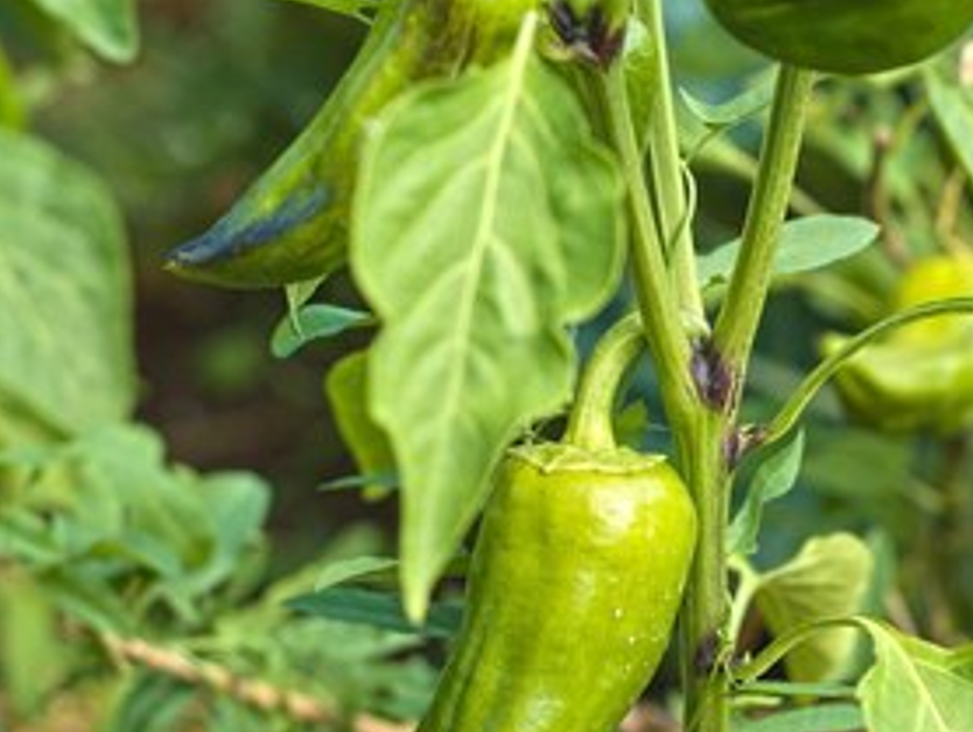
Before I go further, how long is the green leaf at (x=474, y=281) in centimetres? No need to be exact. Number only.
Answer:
10
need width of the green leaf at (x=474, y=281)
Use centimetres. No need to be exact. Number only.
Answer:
4
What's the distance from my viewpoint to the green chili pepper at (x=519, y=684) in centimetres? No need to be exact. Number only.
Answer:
67
